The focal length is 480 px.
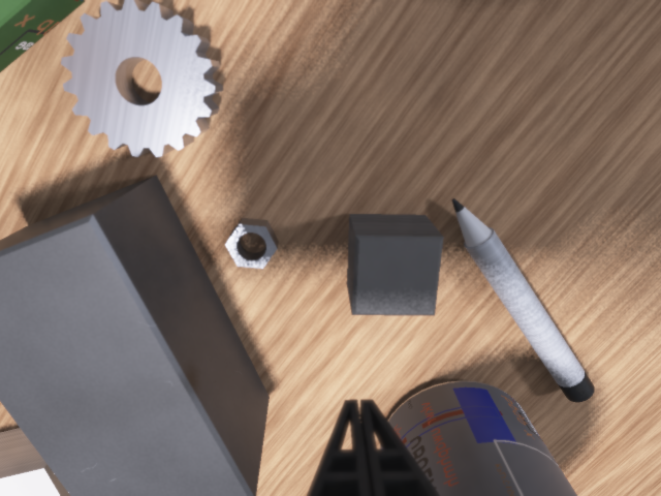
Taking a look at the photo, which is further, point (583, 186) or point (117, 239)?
point (583, 186)

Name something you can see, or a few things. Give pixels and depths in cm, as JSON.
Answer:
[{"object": "marker", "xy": [524, 305], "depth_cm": 17.9}, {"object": "gear", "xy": [115, 67], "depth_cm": 14.4}, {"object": "block", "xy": [392, 265], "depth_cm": 15.4}, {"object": "nut", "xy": [251, 256], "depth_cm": 17.6}]

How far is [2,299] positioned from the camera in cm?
12.5

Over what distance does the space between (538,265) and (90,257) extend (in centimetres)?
15.7

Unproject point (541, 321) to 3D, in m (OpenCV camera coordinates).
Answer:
(0.080, 0.028, 0.182)

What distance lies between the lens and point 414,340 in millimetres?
196

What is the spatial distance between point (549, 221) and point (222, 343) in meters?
0.130

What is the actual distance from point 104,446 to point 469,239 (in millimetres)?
136

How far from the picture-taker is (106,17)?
0.139 meters

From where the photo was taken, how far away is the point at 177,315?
14.4 cm

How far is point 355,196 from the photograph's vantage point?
17.5 centimetres

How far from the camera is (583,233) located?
0.183 m

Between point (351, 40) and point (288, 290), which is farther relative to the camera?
point (288, 290)

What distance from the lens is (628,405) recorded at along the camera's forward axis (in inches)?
8.29

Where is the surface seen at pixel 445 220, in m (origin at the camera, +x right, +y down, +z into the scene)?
(0.043, -0.010, 0.179)

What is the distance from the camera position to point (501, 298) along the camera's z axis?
0.181 m

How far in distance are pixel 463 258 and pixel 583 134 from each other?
60 millimetres
